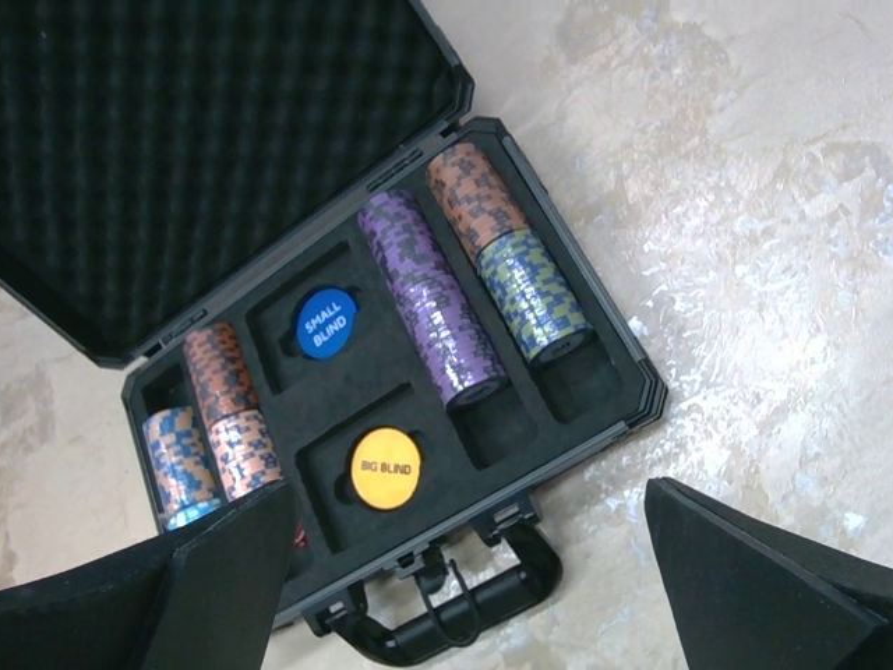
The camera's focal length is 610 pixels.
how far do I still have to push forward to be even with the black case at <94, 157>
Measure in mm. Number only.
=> 286
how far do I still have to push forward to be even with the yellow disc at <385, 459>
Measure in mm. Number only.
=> 142
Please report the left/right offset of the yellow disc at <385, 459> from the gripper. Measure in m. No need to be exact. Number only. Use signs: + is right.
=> -0.05
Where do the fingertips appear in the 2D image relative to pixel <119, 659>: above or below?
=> Above
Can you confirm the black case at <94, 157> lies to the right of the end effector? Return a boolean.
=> False
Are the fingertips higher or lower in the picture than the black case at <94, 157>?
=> Lower
